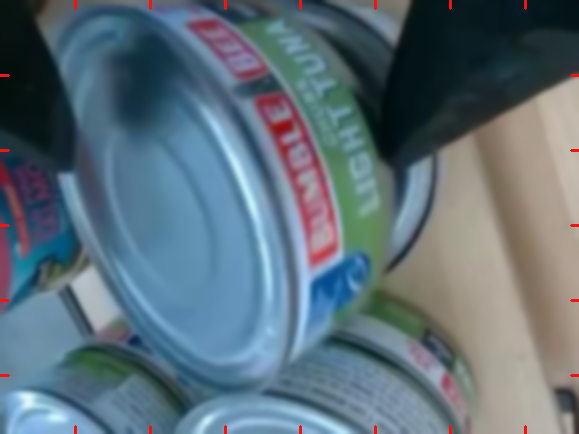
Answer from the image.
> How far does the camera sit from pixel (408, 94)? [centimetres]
9.1
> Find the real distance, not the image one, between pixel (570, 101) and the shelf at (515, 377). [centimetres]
9.7
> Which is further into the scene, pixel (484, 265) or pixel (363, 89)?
pixel (484, 265)
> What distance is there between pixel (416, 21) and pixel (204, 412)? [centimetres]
11.8
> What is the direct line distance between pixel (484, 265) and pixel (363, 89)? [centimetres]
8.8
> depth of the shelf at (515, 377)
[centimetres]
17.5
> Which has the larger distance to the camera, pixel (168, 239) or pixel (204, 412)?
pixel (204, 412)
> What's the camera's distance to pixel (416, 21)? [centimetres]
8.9
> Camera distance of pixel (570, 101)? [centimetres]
18.2
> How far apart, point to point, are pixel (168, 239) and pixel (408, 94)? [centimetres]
5.5
